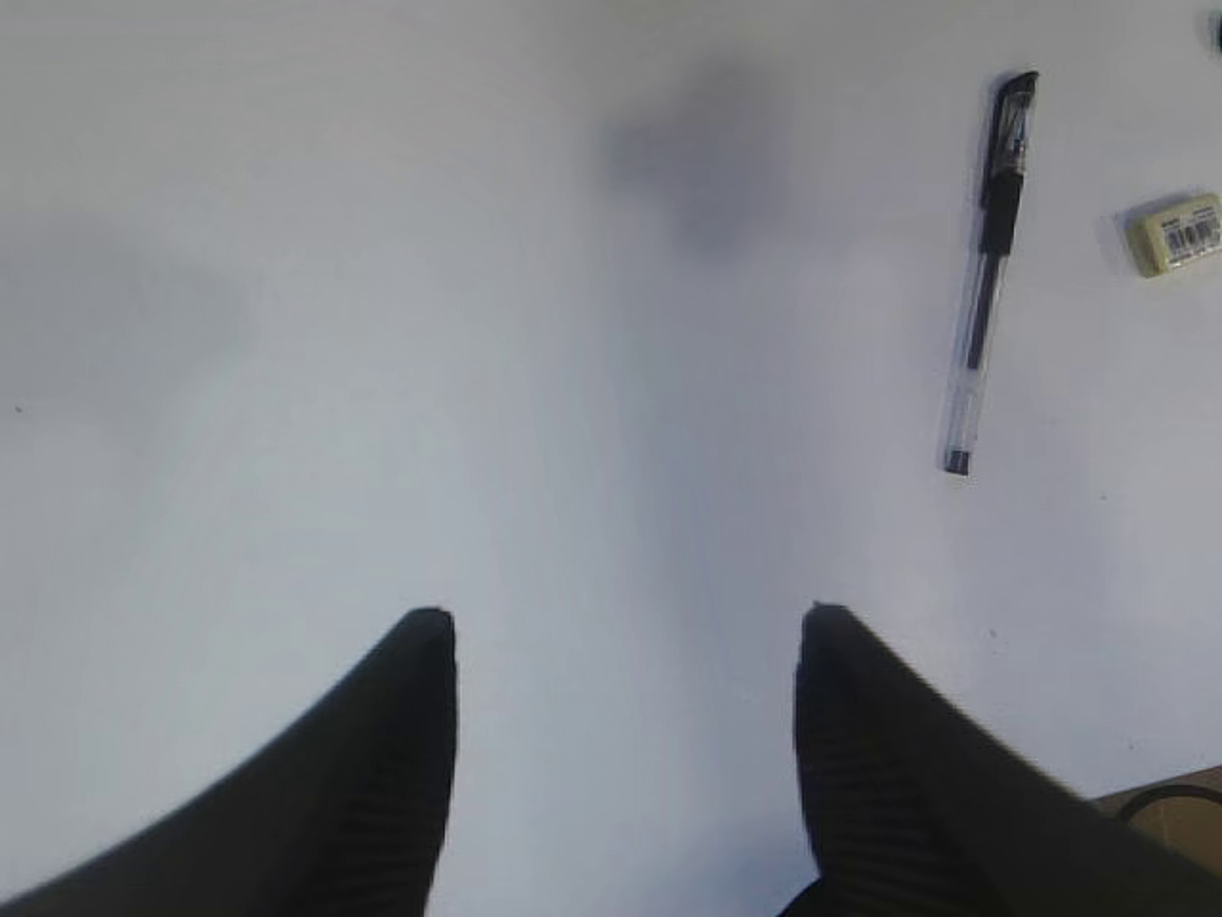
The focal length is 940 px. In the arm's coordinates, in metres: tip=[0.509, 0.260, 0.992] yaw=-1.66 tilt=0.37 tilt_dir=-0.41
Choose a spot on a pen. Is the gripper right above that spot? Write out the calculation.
Pen: at (1016, 96)
Where the gripper would land: (546, 504)
Error right in the picture ≈ 0.173 m
Error up in the picture ≈ 0.152 m
Picture right, in the arm's axes = (cos(yaw), sin(yaw)) = (cos(-1.66), sin(-1.66)) = (-0.089, -0.996)
Picture up, in the arm's axes = (-sin(yaw), cos(yaw)) = (0.996, -0.089)
Move = error right × picture right + error up × picture up = 0.173 × (-0.089, -0.996) + 0.152 × (0.996, -0.089) = (0.136, -0.186) m
New position = tip + move = (0.509, 0.260) + (0.136, -0.186) = (0.645, 0.074) m
Distance to move = √(0.136² + (-0.186)²) = 0.230 m
Lined up (within 0.02 m)? 0.230 ≥ 0.02, so no
